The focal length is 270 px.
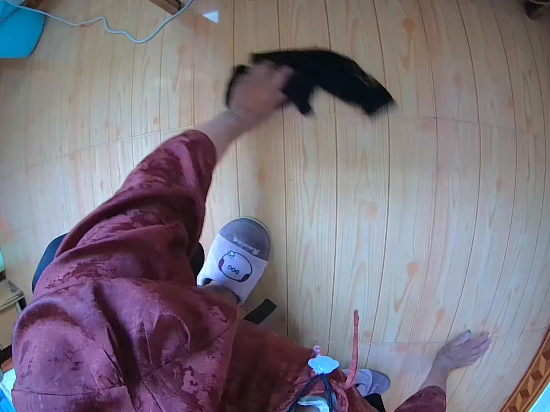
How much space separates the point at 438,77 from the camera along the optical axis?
0.399 m

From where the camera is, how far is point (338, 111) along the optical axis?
1.533 ft

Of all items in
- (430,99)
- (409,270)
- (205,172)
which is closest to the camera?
(205,172)

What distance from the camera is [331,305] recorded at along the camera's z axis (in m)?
0.546

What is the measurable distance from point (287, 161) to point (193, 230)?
0.914ft

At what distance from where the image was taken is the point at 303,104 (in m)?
0.479

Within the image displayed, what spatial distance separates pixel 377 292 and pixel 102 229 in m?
0.511

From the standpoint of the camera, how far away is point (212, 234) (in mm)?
583

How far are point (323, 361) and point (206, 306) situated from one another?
134 millimetres

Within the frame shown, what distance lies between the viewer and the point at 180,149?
313 mm

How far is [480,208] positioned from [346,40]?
427 mm

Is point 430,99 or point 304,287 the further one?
point 304,287

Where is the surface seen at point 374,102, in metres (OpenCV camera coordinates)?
(0.186, -0.194, 0.446)

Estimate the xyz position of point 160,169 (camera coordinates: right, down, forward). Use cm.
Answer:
(-13.1, -4.3, 28.5)

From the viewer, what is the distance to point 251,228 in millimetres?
535

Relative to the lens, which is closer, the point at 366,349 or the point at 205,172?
the point at 205,172

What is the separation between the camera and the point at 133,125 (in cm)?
59.4

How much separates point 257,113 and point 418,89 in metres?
0.309

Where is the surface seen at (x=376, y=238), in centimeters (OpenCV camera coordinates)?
(19.8, 6.2, 49.3)

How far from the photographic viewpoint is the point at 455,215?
43.8 cm

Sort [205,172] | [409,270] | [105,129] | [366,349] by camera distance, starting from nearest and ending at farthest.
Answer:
[205,172], [409,270], [366,349], [105,129]

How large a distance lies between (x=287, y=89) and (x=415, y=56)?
0.872ft

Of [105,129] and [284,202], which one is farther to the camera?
[105,129]
